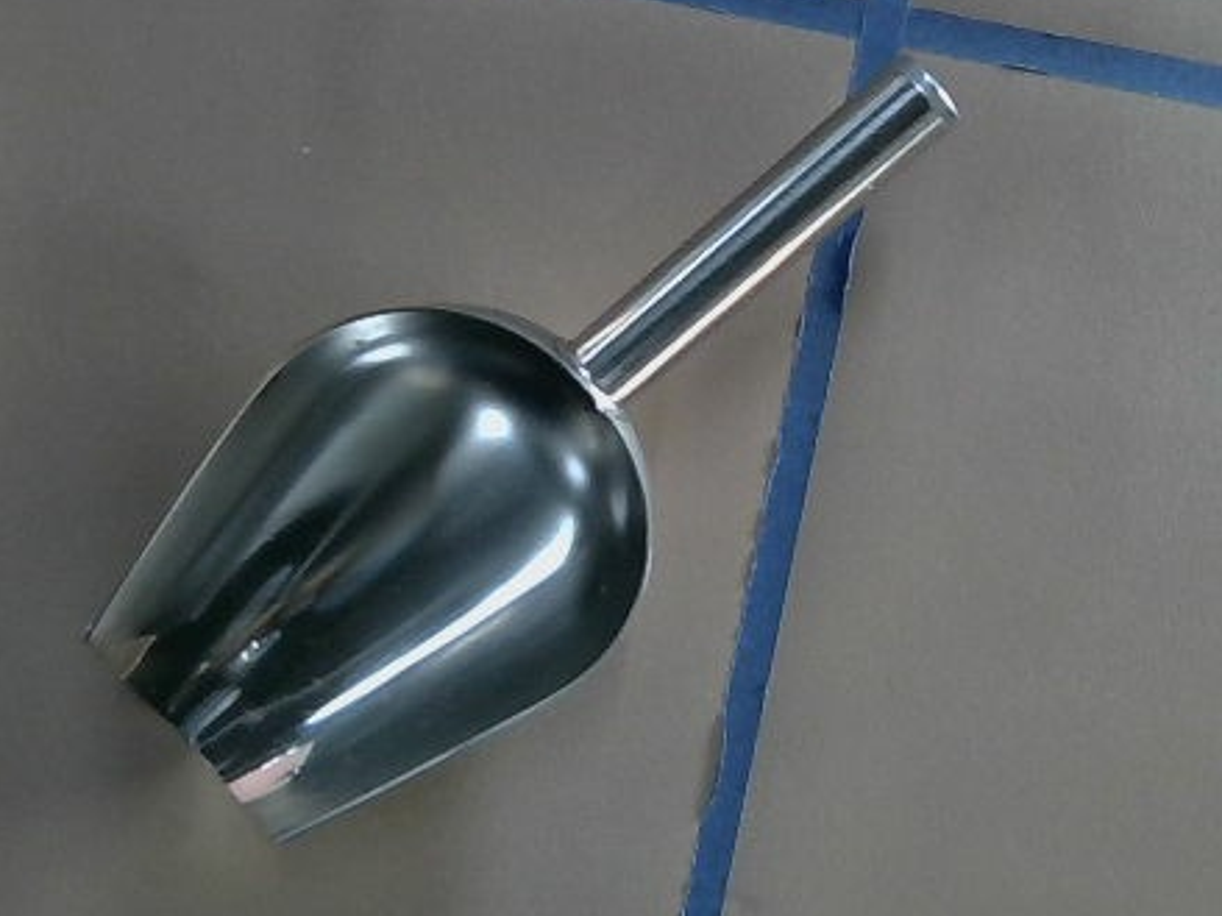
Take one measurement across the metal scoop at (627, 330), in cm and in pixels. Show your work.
True size ≈ 23.7 cm
Edge pixels: (196, 750), (906, 59)
Size in pixels = √((906 − 196)² + (750 − 59)²) = 991 px
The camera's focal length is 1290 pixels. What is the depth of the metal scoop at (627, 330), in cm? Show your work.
Distance from the camera = focal length × true size ÷ size in pixels = 1290 × 23.7 ÷ 991 = 30.9 cm
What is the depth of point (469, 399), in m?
0.29
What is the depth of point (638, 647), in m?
0.33
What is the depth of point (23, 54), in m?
0.32
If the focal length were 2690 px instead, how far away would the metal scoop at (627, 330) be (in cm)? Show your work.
Distance from the camera = focal length × true size ÷ size in pixels = 2690 × 23.7 ÷ 991 = 64.3 cm
